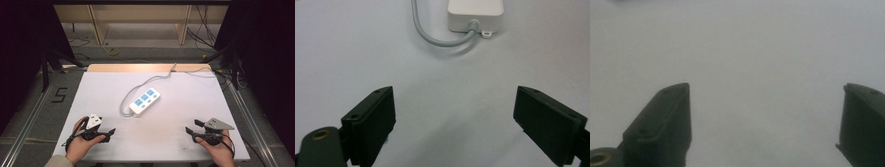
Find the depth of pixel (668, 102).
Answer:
3.3 inches
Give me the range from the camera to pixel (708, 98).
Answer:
7.4 inches
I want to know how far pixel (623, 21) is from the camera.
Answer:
10.2 inches
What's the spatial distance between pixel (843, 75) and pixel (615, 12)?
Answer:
8.4 inches
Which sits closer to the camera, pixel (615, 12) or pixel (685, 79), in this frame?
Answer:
pixel (685, 79)
